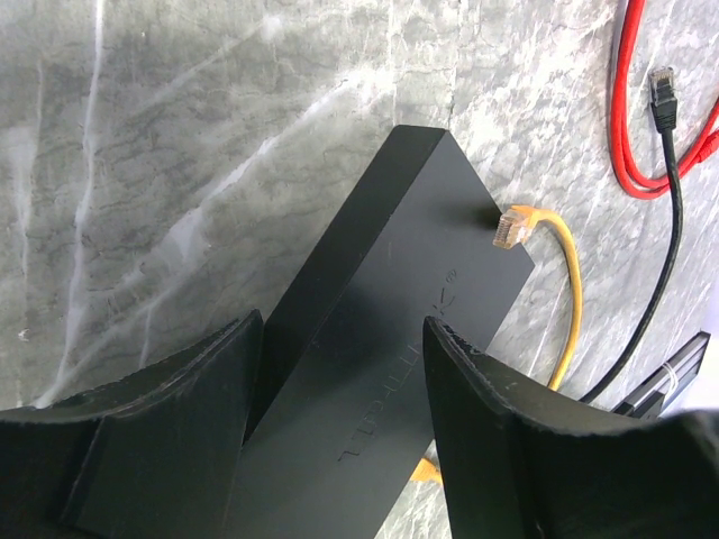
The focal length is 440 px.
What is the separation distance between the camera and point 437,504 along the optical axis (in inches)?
11.12

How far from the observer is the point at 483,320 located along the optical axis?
0.19 metres

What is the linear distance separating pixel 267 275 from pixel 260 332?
20 mm

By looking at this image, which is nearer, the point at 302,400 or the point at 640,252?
the point at 302,400

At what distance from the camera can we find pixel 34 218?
0.10 m

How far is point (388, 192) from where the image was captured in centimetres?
14.6

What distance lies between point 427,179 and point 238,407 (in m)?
0.09

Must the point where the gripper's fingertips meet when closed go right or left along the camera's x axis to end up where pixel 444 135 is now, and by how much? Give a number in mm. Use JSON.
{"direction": "right", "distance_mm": 34}

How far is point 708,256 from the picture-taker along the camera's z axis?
53.4cm

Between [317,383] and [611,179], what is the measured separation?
0.26 metres

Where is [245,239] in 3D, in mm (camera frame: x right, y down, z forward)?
(-36, -11, 142)

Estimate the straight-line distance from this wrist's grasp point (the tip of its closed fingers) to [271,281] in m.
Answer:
0.03

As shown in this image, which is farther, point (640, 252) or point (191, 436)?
point (640, 252)

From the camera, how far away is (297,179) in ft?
0.48

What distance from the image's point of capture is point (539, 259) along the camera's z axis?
267 millimetres

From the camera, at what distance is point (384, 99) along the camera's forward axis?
15.9 cm

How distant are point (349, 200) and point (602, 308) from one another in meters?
0.29

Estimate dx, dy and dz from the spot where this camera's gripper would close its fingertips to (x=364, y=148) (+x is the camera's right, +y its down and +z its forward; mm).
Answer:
(8, -63, 11)

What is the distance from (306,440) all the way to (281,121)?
0.345 ft

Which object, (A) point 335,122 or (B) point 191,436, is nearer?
(B) point 191,436

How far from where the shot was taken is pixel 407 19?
15.5 centimetres

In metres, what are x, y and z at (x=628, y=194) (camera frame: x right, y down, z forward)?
(0.200, -0.057, 0.322)

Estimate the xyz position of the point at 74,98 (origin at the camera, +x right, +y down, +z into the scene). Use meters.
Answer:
(-0.067, -0.041, 0.103)

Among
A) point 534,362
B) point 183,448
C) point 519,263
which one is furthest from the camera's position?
point 534,362

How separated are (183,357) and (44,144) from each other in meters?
0.06

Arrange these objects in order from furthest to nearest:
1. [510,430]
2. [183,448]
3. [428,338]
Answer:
[428,338] → [183,448] → [510,430]

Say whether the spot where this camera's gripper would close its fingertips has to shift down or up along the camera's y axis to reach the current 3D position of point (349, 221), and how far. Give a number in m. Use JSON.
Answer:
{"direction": "up", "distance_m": 0.035}
